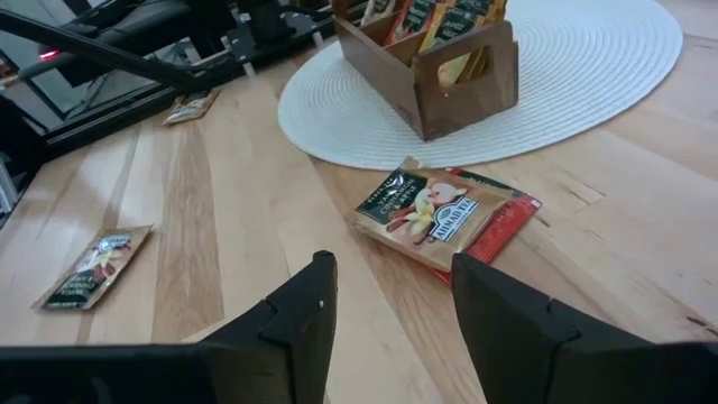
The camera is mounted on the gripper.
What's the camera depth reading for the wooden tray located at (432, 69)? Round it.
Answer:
Approximately 24 centimeters.
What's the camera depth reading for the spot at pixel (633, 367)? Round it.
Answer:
Approximately 4 centimeters.
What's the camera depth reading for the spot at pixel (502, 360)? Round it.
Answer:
Approximately 8 centimeters.
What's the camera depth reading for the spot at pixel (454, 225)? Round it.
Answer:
Approximately 19 centimeters.
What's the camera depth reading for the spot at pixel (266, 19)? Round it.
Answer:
Approximately 50 centimeters.
